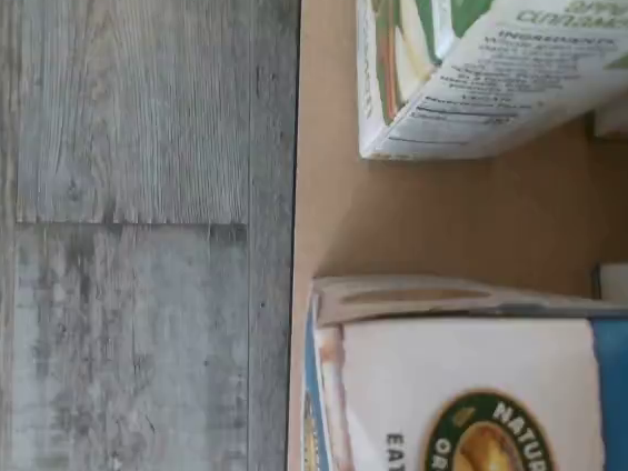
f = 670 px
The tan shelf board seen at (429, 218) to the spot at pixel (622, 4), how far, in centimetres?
My estimate is 19.4 centimetres.

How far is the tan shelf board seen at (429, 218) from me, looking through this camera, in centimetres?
Close to 31.6 centimetres.

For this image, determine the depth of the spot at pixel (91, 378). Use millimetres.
Around 387 millimetres.

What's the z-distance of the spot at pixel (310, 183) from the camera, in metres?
0.317 metres or so.

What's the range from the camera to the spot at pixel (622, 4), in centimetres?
Estimated at 12.5 centimetres.

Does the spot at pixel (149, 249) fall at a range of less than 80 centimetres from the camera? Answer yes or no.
yes

